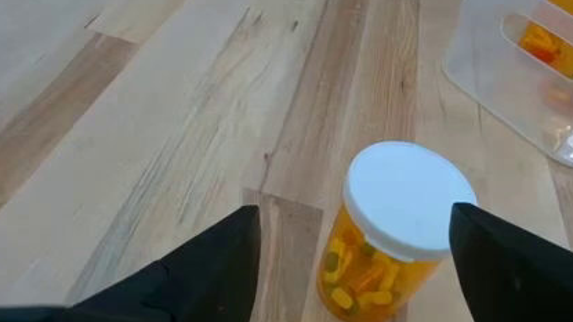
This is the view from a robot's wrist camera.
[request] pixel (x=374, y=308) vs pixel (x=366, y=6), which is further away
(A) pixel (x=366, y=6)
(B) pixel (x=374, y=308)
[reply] A
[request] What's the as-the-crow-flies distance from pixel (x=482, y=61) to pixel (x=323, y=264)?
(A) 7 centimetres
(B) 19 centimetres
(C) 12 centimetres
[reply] B
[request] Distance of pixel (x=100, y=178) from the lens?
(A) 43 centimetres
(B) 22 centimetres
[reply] B
